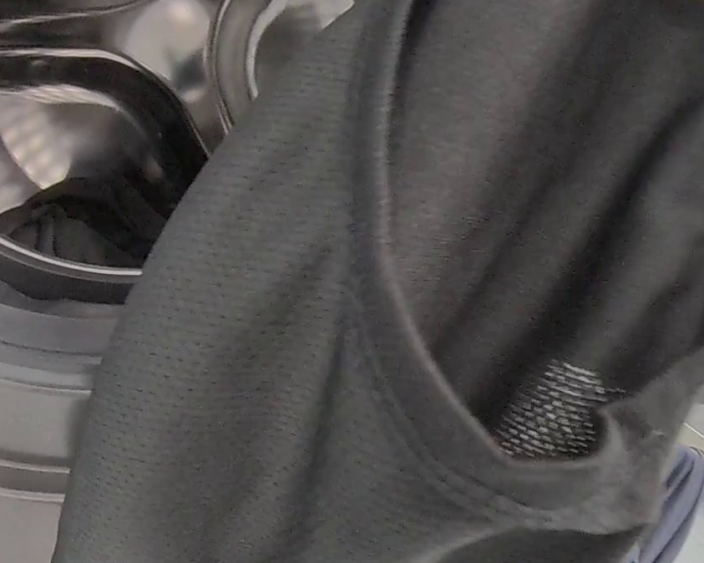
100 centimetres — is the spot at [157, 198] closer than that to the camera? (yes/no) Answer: yes
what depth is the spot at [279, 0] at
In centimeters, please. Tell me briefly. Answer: It's 40.2 centimetres away.
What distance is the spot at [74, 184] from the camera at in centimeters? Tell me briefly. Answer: 39.3 centimetres or so.
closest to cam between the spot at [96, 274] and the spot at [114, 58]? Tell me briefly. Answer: The spot at [96, 274].
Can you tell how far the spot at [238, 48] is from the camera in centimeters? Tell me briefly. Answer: The camera is 40.4 centimetres from the spot at [238, 48].
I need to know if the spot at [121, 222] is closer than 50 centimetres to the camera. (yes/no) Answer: yes
